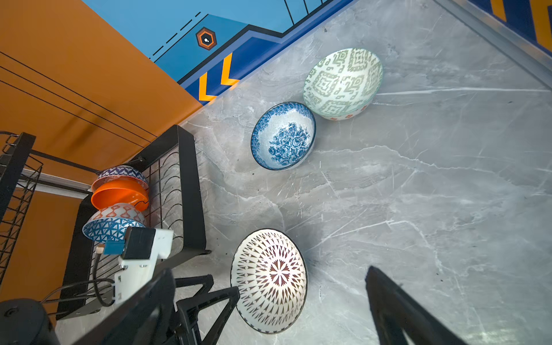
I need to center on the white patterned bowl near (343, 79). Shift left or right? right
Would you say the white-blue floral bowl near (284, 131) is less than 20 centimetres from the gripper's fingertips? nope
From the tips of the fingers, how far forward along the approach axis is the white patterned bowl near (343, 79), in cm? 31.6 centimetres
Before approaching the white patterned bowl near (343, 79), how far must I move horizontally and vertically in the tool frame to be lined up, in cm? 13.9 centimetres right, 6.2 centimetres up
